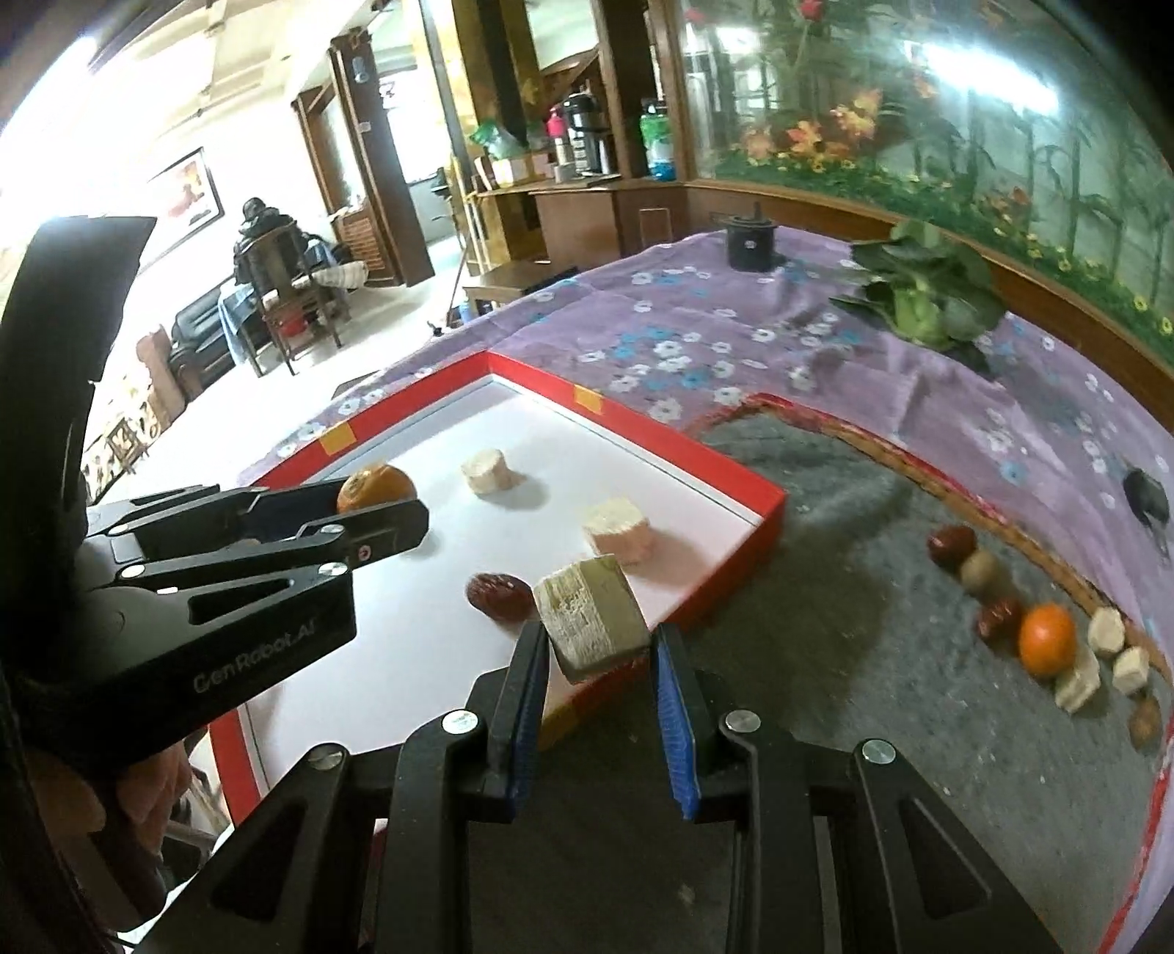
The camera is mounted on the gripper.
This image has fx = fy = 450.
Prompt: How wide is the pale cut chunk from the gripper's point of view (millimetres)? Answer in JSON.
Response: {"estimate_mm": 24}

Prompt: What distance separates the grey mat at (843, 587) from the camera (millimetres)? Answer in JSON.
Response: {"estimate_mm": 180}

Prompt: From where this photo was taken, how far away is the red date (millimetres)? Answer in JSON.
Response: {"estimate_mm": 176}

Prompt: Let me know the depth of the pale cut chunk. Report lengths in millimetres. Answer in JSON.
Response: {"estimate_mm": 110}

